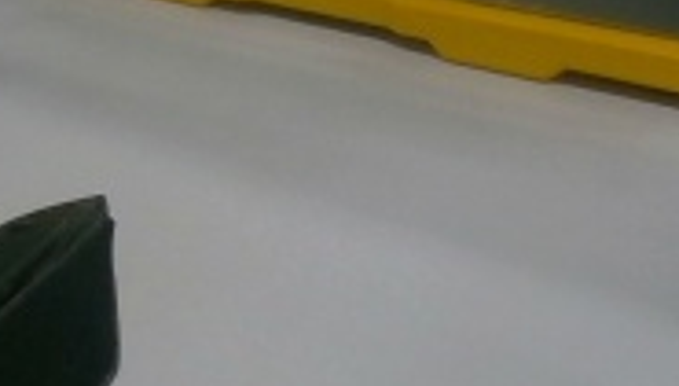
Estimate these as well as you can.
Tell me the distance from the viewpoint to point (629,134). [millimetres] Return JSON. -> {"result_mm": 310}
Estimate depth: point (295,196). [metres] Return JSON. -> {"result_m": 0.286}
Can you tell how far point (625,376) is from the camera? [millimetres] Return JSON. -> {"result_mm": 211}
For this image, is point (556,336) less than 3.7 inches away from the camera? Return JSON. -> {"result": false}
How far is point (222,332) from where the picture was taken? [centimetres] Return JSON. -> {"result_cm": 23.2}
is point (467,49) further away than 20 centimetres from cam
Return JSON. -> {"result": true}
